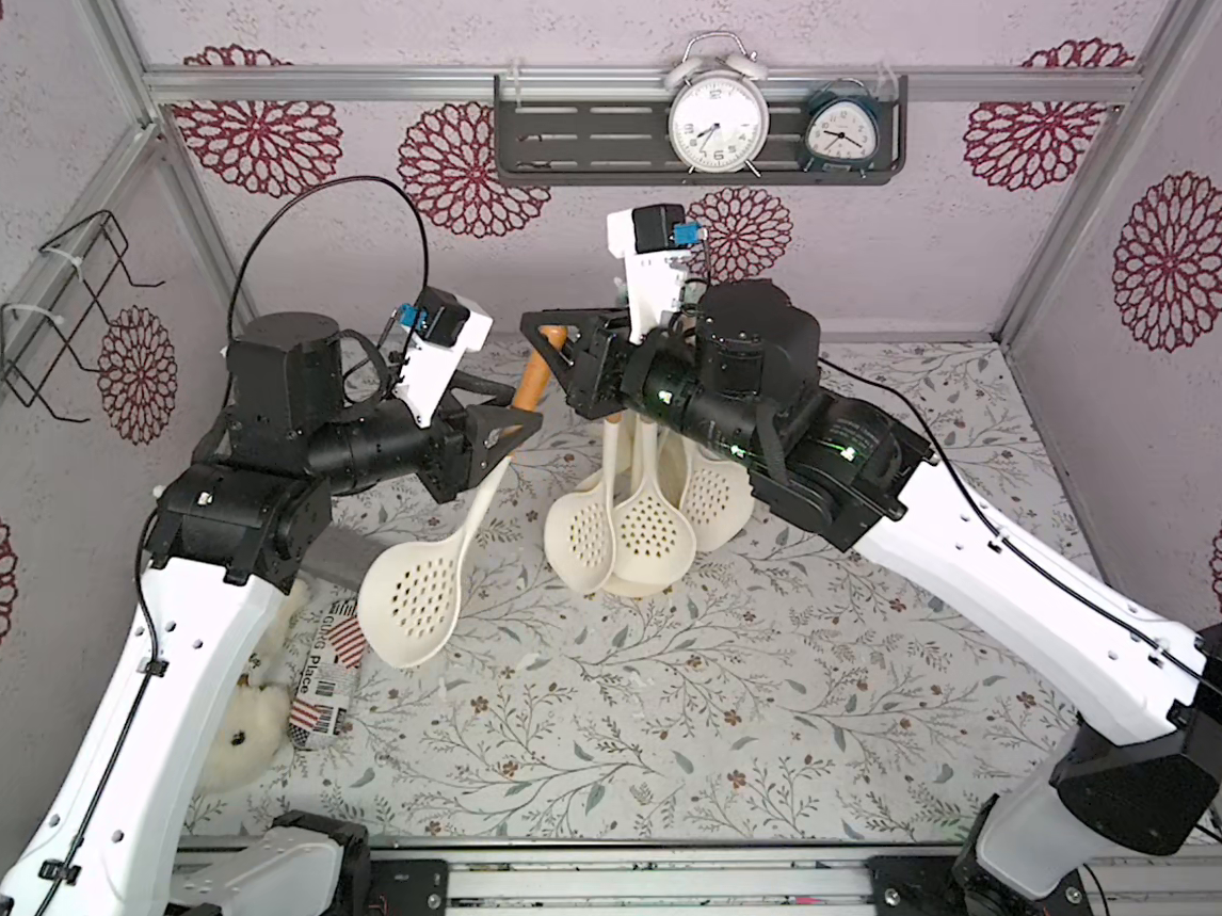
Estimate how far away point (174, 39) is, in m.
0.909
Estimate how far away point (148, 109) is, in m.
0.951
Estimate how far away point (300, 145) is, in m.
1.021
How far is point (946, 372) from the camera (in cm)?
120.3
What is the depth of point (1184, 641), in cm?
43.2
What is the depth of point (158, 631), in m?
0.425
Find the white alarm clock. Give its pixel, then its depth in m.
(720, 115), 0.887 m
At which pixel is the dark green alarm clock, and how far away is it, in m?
(843, 132), 0.915 m
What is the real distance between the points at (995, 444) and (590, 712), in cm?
67.9
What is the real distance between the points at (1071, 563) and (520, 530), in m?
0.686
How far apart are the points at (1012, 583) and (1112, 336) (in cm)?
76.5
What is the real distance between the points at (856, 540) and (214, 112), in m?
0.928
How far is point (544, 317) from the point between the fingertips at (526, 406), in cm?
9.7
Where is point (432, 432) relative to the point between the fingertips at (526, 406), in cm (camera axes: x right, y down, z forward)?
-5.9, 1.9, -8.6
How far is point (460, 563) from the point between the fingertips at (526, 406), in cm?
15.7
